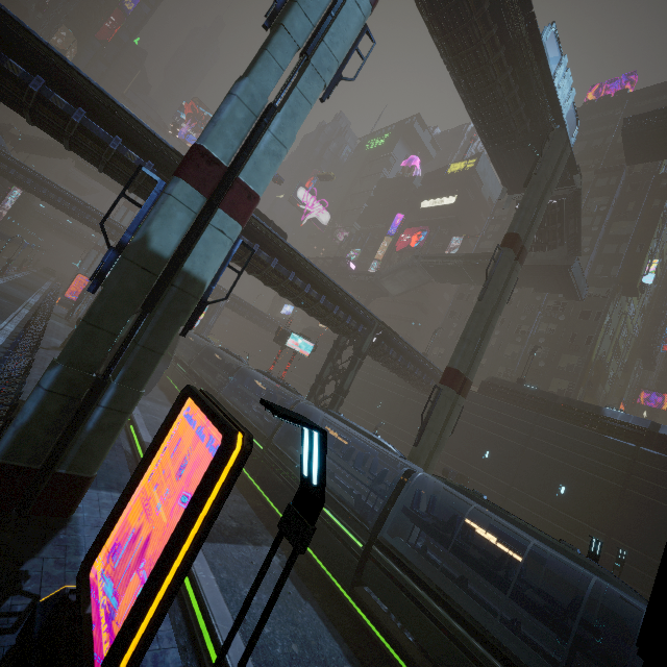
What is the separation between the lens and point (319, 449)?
2.92 metres

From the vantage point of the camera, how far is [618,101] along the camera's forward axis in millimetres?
47562

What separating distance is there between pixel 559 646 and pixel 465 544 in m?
3.39

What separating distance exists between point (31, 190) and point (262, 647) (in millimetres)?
44729

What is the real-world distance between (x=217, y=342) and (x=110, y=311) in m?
68.5

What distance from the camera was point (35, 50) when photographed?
11.7 meters

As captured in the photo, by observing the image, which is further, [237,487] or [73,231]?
[73,231]

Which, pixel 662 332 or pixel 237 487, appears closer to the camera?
pixel 237 487

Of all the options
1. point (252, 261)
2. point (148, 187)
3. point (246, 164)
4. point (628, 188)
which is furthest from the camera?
point (628, 188)

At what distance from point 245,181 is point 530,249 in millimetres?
29730

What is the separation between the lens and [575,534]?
22.0 m

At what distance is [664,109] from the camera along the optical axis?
3008 cm

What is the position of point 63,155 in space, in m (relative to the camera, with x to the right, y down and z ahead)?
(-42.57, -27.97, 52.50)

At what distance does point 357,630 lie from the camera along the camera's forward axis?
11984 mm

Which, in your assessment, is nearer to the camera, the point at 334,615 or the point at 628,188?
the point at 334,615

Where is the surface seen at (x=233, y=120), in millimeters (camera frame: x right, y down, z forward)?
(-2779, -5951, 9312)

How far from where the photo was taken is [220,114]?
30.0 ft

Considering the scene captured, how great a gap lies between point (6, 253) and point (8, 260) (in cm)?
4435

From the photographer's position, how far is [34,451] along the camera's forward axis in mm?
7891

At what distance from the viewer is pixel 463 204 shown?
196ft

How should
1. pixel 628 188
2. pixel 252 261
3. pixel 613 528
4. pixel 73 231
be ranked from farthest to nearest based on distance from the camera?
pixel 73 231
pixel 628 188
pixel 613 528
pixel 252 261

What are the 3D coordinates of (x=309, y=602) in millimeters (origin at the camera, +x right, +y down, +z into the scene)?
(-888, 9769, 12094)

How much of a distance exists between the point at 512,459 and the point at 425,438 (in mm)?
13319
